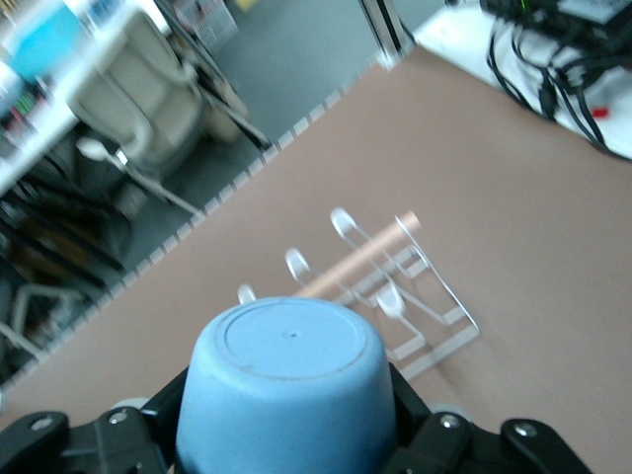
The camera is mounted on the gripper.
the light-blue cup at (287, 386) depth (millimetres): 92
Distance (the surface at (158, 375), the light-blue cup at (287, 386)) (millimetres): 636
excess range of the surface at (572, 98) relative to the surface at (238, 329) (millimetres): 368
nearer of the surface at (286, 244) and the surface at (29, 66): surface at (286, 244)
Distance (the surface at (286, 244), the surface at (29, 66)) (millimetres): 1814
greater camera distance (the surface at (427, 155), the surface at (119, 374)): surface at (119, 374)
